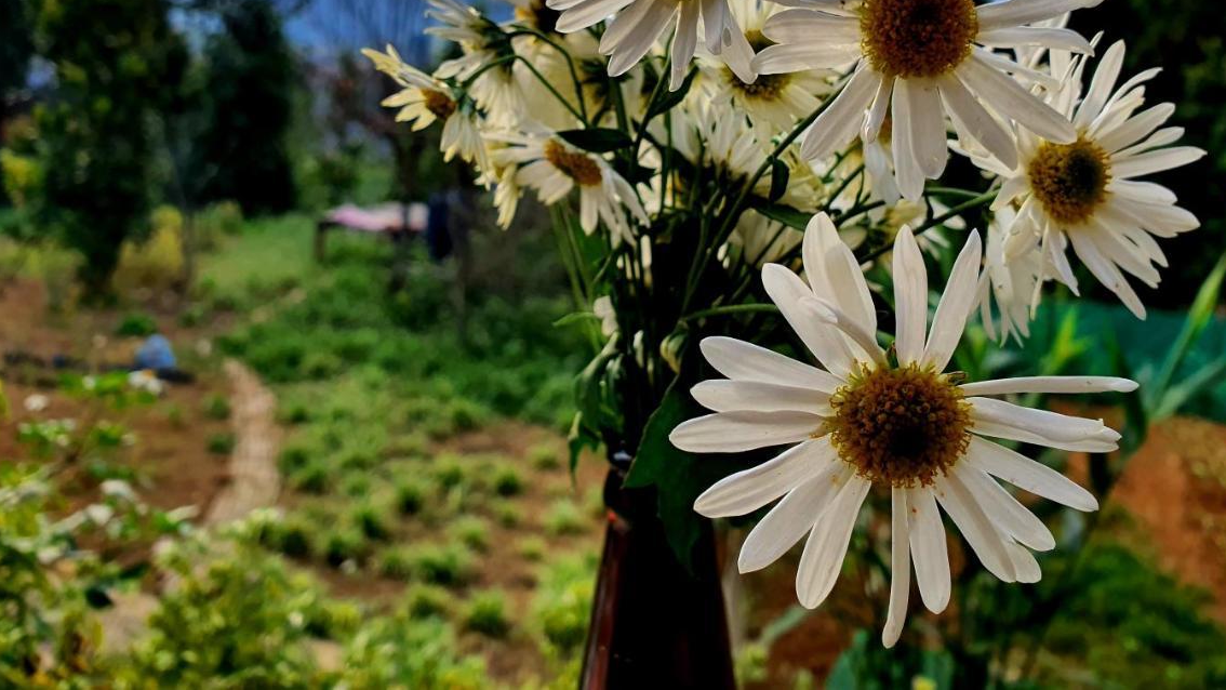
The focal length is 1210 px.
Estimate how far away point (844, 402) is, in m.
0.246
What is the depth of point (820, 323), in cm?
24.3
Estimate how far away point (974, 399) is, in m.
0.247
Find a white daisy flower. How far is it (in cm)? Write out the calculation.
Position in the image: (884, 432)
Edges: (704, 354), (1090, 509)
Size in the image = √((1090 - 704)² + (509 - 354)²) = 416 px
True size ≈ 8.4 cm
Depth = focal length · true size / size in the image = 1210 · 8.4 / 416 = 24.4 cm
